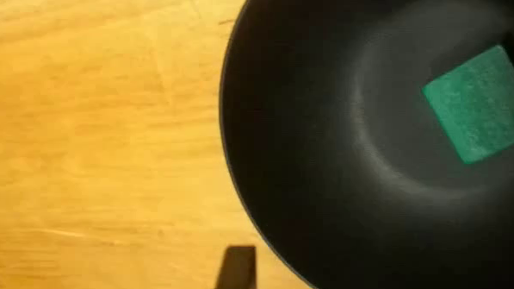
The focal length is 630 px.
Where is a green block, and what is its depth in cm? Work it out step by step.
Location: (485, 105)
Opposite edges: (464, 61), (512, 144)
Apparent size = √((512 - 464)² + (144 - 61)²) = 96 px
True size ≈ 4.4 cm
Distance = focal length · true size / apparent size = 630 · 4.4 / 96 = 28.9 cm
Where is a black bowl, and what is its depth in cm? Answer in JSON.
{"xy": [422, 267], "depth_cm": 29.5}
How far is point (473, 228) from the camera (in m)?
0.30
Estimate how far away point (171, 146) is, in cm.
38.5
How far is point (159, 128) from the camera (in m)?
0.38
